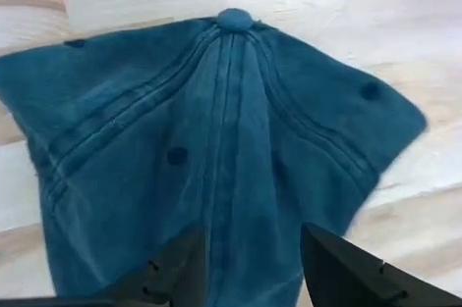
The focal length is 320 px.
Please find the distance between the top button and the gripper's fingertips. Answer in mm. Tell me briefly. roughly 122 millimetres
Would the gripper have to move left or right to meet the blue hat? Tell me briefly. It's left for the blue hat.
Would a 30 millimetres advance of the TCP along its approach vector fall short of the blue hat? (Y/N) Y
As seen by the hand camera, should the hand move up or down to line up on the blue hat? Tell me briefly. Head up to aim at the blue hat.
